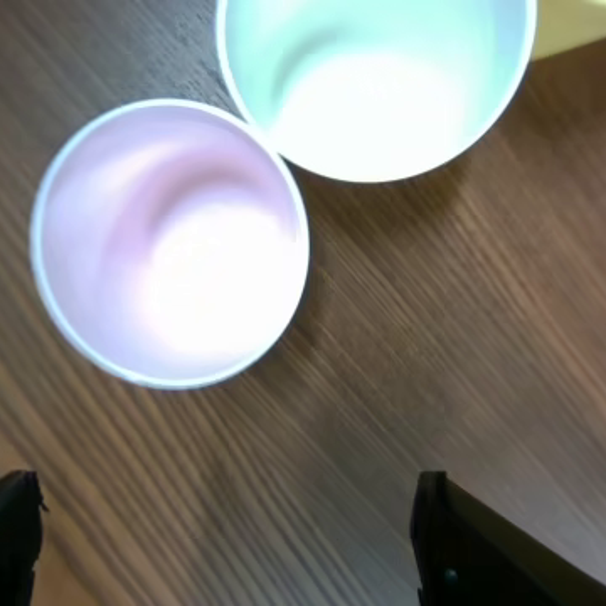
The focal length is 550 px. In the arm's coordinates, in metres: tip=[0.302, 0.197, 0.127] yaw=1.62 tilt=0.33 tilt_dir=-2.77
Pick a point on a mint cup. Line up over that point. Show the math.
Mint cup: pixel (374, 85)
Spot straight below the gripper: (263, 336)
Gap right in the picture ≈ 0.041 m
Gap up in the picture ≈ 0.102 m
Picture right, in the arm's axes = (cos(yaw), sin(yaw)) = (cos(1.62), sin(1.62)) = (-0.049, 0.999)
Picture up, in the arm's axes = (-sin(yaw), cos(yaw)) = (-0.999, -0.049)
Move = gap right × picture right + gap up × picture up = 0.041 × (-0.049, 0.999) + 0.102 × (-0.999, -0.049) = (-0.104, 0.036) m
New position = tip + move = (0.302, 0.197) + (-0.104, 0.036) = (0.198, 0.233) m
Distance to move = √((-0.104)² + 0.036²) = 0.110 m
Lined up before moving (within 0.02 m)? 0.110 ≥ 0.02, so no
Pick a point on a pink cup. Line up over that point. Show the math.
Pink cup: pixel (170, 244)
Spot straight below the gripper: (263, 336)
Gap right in the picture ≈ -0.040 m
Gap up in the picture ≈ 0.038 m
Picture right, in the arm's axes = (cos(yaw), sin(yaw)) = (cos(1.62), sin(1.62)) = (-0.049, 0.999)
Picture up, in the arm's axes = (-sin(yaw), cos(yaw)) = (-0.999, -0.049)
Move = gap right × picture right + gap up × picture up = -0.040 × (-0.049, 0.999) + 0.038 × (-0.999, -0.049) = (-0.036, -0.042) m
New position = tip + move = (0.302, 0.197) + (-0.036, -0.042) = (0.266, 0.155) m
Distance to move = √((-0.036)² + (-0.042)²) = 0.055 m
Lined up before moving (within 0.02 m)? 0.055 ≥ 0.02, so no
